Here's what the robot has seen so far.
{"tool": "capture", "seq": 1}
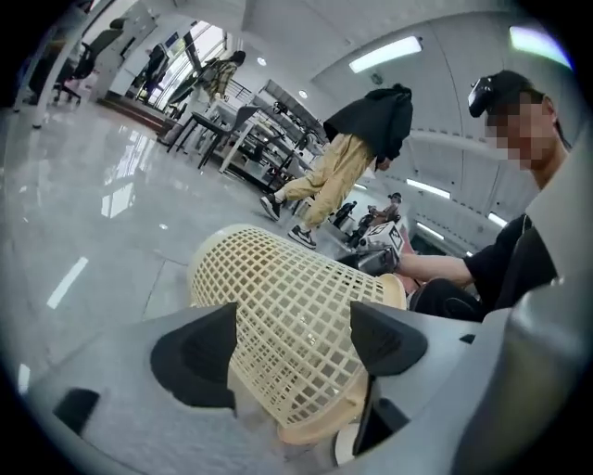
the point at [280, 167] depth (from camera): 2.4 meters
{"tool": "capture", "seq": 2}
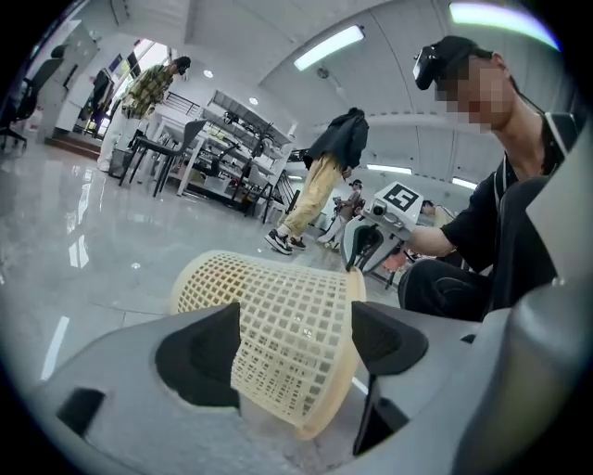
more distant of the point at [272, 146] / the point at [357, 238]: the point at [272, 146]
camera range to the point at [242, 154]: 2.3 meters
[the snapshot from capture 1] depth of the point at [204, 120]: 0.9 meters
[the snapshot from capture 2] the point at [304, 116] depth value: 3.0 meters
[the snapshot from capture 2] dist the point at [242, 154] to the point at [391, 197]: 2.7 meters
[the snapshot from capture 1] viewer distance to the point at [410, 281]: 1.4 meters
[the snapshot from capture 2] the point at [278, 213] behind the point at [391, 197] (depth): 2.5 meters
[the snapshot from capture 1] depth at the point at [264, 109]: 2.1 meters
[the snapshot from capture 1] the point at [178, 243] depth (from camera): 0.3 meters
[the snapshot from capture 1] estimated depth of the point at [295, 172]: 2.1 meters
